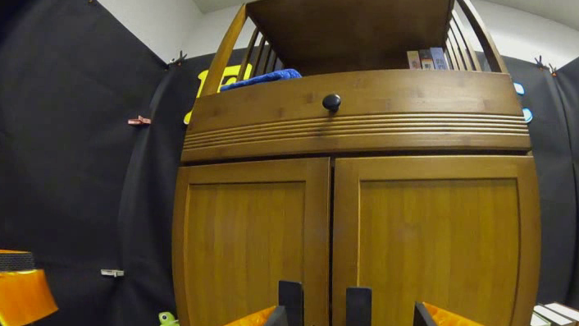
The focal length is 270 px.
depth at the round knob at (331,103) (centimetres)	35.7
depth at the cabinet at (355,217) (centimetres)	31.4
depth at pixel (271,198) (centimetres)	36.7
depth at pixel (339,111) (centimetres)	36.9
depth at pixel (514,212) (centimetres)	23.2
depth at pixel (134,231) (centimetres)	89.9
